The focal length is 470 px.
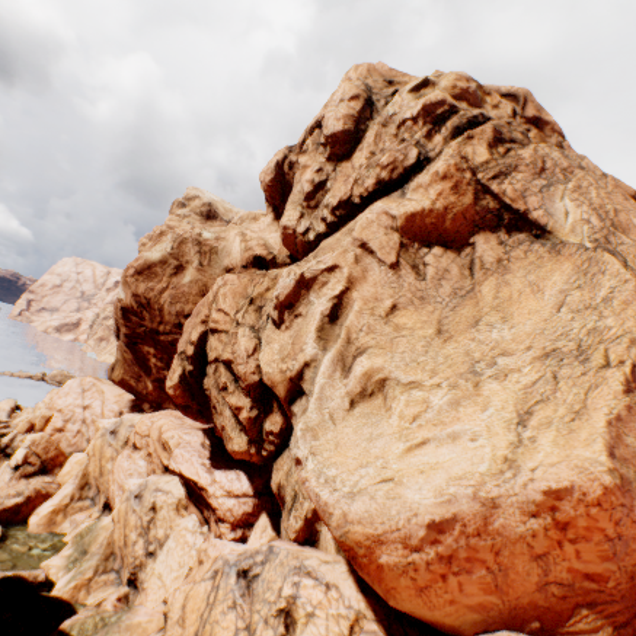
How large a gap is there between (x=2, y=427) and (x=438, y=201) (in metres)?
45.1

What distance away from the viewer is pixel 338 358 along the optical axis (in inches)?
638

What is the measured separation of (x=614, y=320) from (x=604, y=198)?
8176mm

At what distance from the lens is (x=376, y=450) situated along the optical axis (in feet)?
45.9

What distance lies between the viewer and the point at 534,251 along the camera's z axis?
67.4 ft

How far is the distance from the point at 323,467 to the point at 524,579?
19.8 feet

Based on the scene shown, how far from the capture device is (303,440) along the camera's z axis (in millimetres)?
14379

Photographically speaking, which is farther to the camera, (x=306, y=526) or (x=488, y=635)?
(x=306, y=526)

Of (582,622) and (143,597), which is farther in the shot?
(143,597)

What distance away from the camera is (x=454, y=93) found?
2295 cm

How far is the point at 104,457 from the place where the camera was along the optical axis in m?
36.5

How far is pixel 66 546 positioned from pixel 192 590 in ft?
63.9

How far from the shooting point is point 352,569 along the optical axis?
1612cm

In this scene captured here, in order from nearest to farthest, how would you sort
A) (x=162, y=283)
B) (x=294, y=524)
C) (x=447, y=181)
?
(x=294, y=524), (x=447, y=181), (x=162, y=283)

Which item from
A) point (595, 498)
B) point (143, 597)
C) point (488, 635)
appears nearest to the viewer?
point (595, 498)

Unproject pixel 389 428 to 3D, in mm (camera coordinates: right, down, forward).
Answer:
(2039, 3286, 14538)

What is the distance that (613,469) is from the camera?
42.7 feet

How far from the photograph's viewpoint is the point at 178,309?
32196 millimetres

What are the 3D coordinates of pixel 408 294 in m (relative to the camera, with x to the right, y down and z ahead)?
(3.39, -0.97, 18.72)

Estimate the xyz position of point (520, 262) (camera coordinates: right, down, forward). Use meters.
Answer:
(8.06, -2.32, 20.01)

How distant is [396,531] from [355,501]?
119 centimetres

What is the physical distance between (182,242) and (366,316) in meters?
19.2

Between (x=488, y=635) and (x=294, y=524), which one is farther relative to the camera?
(x=294, y=524)
